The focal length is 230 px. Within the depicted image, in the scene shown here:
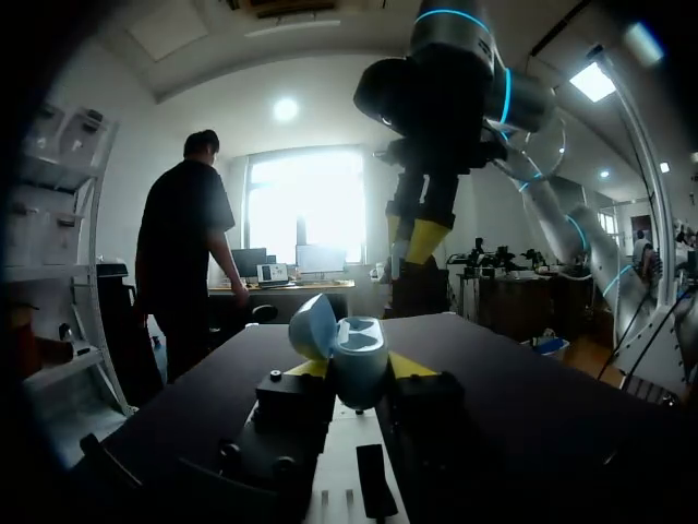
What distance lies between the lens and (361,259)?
8.806 ft

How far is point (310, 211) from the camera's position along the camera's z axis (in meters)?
2.679

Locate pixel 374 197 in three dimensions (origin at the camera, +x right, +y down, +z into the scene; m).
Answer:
(0.184, -0.842, 2.680)

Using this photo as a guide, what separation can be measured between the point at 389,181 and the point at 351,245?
92.0 cm

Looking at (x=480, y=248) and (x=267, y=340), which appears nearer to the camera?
(x=267, y=340)

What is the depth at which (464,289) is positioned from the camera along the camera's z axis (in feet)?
7.509

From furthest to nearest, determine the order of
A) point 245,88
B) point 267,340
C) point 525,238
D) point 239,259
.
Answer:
point 525,238 > point 239,259 > point 245,88 > point 267,340

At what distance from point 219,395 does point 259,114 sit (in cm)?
256.9

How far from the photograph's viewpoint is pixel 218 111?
1.644 m

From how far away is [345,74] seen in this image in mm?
1503

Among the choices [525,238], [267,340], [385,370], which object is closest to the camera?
[385,370]

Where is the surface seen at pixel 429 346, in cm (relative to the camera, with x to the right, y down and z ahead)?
(15.0, 17.2, 45.9)

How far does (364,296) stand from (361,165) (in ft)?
5.244

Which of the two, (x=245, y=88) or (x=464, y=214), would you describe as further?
(x=464, y=214)

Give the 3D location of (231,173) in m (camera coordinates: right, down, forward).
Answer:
(-1.763, -1.298, 2.632)

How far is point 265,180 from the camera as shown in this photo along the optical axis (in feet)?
8.792

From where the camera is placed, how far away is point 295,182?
2.677m

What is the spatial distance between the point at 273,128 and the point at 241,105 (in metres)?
0.538

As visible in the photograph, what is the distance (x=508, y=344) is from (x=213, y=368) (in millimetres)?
604

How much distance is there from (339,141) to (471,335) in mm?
2802

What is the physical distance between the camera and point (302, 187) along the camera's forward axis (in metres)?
2.677

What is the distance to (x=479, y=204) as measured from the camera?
254.3cm

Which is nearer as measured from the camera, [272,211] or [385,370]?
[385,370]
